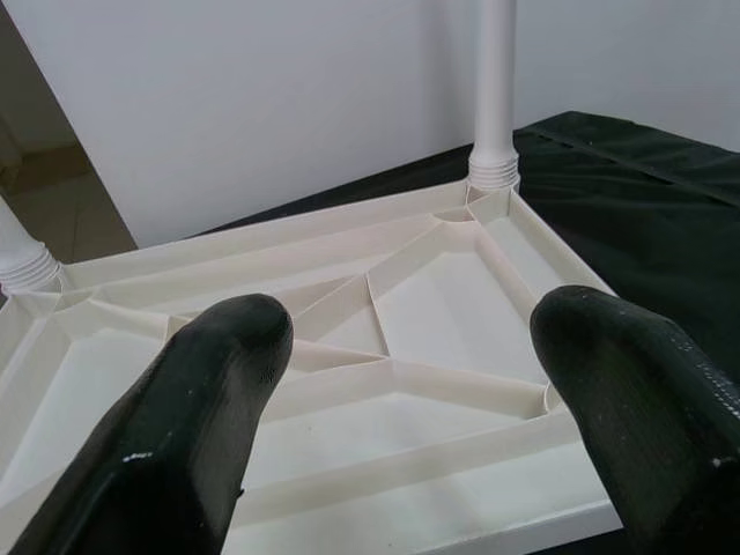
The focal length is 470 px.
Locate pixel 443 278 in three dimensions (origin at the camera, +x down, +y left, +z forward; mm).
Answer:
(1, -57, 365)

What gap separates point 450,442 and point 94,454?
193 millimetres

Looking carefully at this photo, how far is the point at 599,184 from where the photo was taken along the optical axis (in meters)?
0.466

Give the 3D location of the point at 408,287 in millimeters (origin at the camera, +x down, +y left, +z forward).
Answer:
(9, -29, 362)

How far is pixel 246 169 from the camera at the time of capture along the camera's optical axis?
0.522 metres

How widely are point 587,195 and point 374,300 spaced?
250mm

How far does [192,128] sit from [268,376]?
466mm

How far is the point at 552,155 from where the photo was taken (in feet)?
1.778

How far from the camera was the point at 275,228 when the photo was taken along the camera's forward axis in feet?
1.392

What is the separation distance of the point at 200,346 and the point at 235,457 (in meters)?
0.019

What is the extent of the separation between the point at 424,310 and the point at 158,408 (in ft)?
0.924

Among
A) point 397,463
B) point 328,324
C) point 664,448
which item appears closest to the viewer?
point 664,448

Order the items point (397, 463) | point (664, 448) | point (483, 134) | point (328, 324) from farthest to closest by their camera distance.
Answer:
point (483, 134) → point (328, 324) → point (397, 463) → point (664, 448)

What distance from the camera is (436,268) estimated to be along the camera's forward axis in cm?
37.9

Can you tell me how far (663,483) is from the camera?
0.210ft

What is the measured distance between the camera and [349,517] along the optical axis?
0.221 m

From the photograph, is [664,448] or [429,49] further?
[429,49]

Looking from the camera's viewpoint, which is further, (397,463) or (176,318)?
(176,318)

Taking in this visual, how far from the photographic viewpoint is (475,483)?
222 mm

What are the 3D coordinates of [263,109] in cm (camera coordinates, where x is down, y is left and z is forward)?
(-17.7, 11.4, 49.6)

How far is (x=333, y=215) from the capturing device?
0.425 meters

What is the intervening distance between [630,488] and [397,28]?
0.500 meters

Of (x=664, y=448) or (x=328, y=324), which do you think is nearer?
(x=664, y=448)
